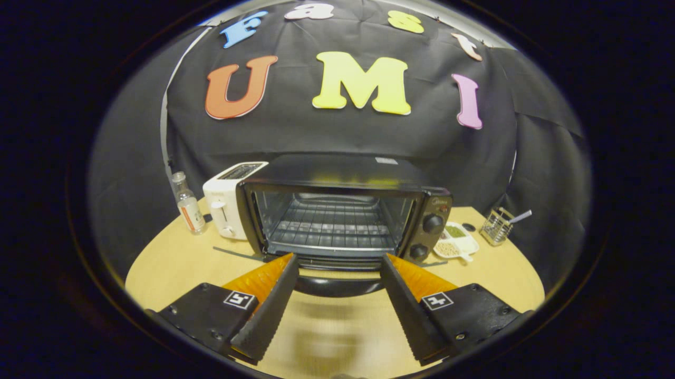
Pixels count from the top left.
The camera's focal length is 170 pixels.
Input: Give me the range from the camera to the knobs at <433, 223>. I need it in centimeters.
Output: 23.5
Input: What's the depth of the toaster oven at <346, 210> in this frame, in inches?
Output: 17.5
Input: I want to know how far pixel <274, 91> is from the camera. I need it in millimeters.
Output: 463
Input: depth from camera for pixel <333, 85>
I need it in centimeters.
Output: 48.0
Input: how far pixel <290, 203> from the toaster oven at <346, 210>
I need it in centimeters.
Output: 15.1
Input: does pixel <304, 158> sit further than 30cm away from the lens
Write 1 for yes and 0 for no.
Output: 1
